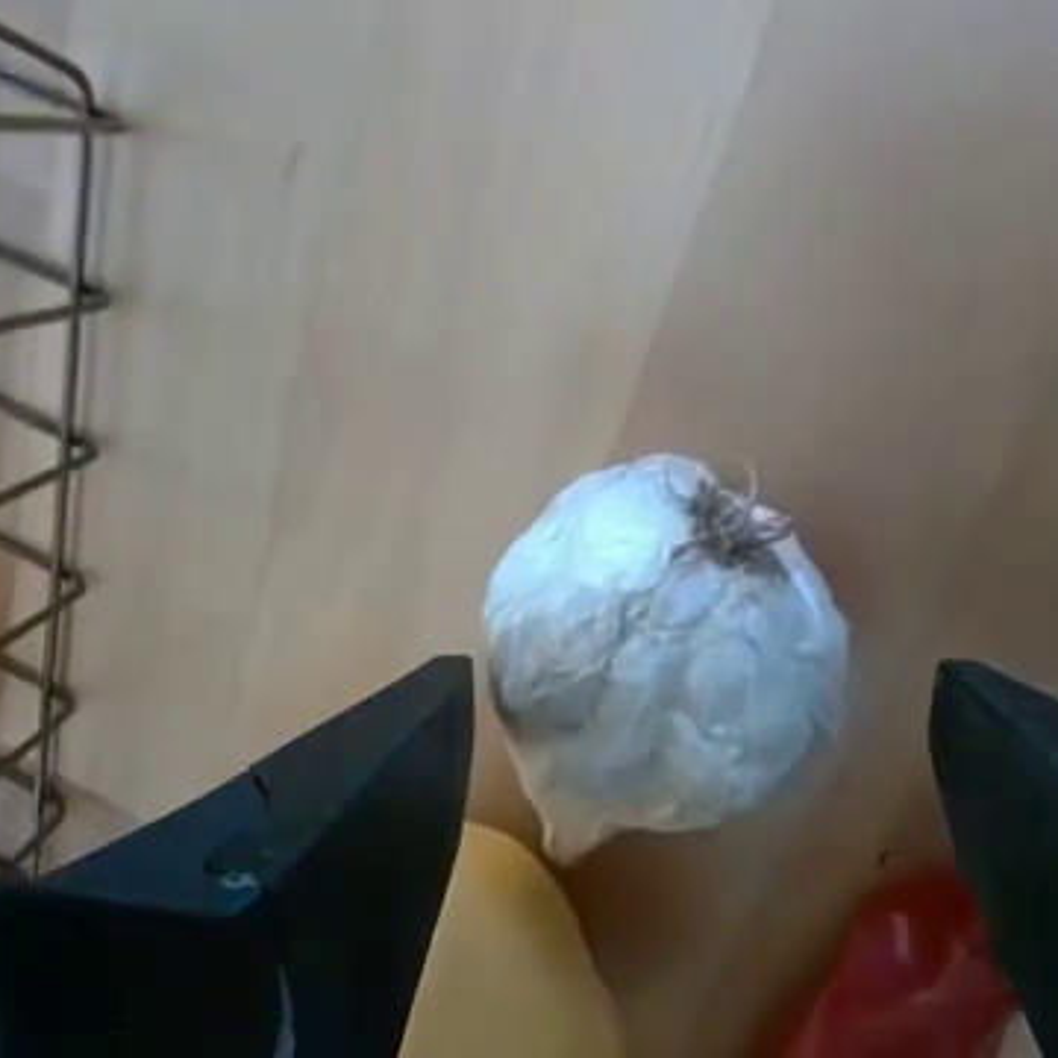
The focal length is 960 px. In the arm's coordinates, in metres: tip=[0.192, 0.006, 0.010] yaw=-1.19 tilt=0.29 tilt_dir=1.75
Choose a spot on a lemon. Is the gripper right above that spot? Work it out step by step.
Lemon: at (495, 956)
Spot straight below the gripper: (675, 706)
Error right in the picture ≈ -0.027 m
Error up in the picture ≈ -0.046 m
Picture right, in the arm's axes = (cos(yaw), sin(yaw)) = (cos(-1.19), sin(-1.19)) = (0.372, -0.928)
Picture up, in the arm's axes = (-sin(yaw), cos(yaw)) = (0.928, 0.372)
Move = error right × picture right + error up × picture up = -0.027 × (0.372, -0.928) + (-0.046) × (0.928, 0.372) = (-0.053, 0.008) m
Goal = tip + move = (0.192, 0.006) + (-0.053, 0.008) = (0.139, 0.014) m
Distance to move = √((-0.053)² + 0.008²) = 0.054 m
Lined up (within 0.02 m)? 0.054 ≥ 0.02, so no
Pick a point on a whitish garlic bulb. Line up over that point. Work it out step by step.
Whitish garlic bulb: at (662, 656)
Spot straight below the gripper: (675, 706)
Error right in the picture ≈ -0.002 m
Error up in the picture ≈ 0.006 m
Picture right, in the arm's axes = (cos(yaw), sin(yaw)) = (cos(-1.19), sin(-1.19)) = (0.372, -0.928)
Picture up, in the arm's axes = (-sin(yaw), cos(yaw)) = (0.928, 0.372)
Move = error right × picture right + error up × picture up = -0.002 × (0.372, -0.928) + 0.006 × (0.928, 0.372) = (0.005, 0.004) m
Goal = tip + move = (0.192, 0.006) + (0.005, 0.004) = (0.197, 0.010) m
Distance to move = √(0.005² + 0.004²) = 0.006 m
Already lined up (within 0.02 m)? 0.006 < 0.02, so yes
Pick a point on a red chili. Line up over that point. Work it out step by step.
Red chili: at (900, 974)
Spot straight below the gripper: (675, 706)
Error right in the picture ≈ 0.029 m
Error up in the picture ≈ -0.048 m
Picture right, in the arm's axes = (cos(yaw), sin(yaw)) = (cos(-1.19), sin(-1.19)) = (0.372, -0.928)
Picture up, in the arm's axes = (-sin(yaw), cos(yaw)) = (0.928, 0.372)
Move = error right × picture right + error up × picture up = 0.029 × (0.372, -0.928) + (-0.048) × (0.928, 0.372) = (-0.034, -0.045) m
Goal = tip + move = (0.192, 0.006) + (-0.034, -0.045) = (0.158, -0.039) m
Distance to move = √((-0.034)² + (-0.045)²) = 0.056 m
Already lined up (within 0.02 m)? 0.056 ≥ 0.02, so no
